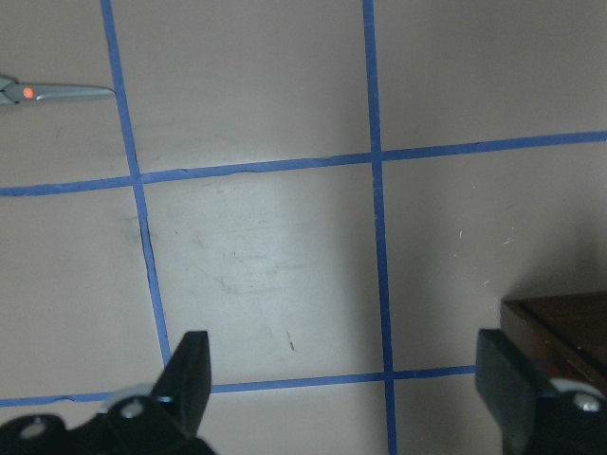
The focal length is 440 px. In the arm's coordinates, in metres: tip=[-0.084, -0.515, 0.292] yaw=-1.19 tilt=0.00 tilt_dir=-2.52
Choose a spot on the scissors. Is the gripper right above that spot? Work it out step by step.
Scissors: at (13, 94)
Where the gripper would land: (329, 205)
Error right in the image ~ -0.299 m
Error up in the image ~ 0.114 m
Image right, in the arm's axes = (cos(yaw), sin(yaw)) = (cos(-1.19), sin(-1.19)) = (0.372, -0.928)
Image up, in the arm's axes = (-sin(yaw), cos(yaw)) = (0.928, 0.372)
Move = error right * image right + error up * image up = -0.299 * (0.372, -0.928) + 0.114 * (0.928, 0.372) = (-0.005, 0.320) m
New position = tip + move = (-0.084, -0.515) + (-0.005, 0.320) = (-0.089, -0.195) m
Length of the move = sqrt((-0.005)**2 + 0.320**2) = 0.320 m
Lined up (within 0.02 m)? 0.320 >= 0.02, so no
